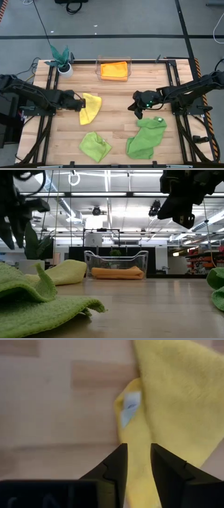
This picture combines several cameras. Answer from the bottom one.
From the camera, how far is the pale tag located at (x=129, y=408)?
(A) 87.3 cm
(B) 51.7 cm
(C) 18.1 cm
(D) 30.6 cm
C

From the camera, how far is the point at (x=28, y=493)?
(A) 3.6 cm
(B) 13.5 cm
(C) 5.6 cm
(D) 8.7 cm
A

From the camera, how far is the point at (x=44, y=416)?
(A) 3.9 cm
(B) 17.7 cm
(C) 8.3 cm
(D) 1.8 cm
B

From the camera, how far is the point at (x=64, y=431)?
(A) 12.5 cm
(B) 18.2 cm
B

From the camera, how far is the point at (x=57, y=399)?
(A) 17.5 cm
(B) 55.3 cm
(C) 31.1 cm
A

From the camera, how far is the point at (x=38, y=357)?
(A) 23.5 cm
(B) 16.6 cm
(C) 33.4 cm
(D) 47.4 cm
B

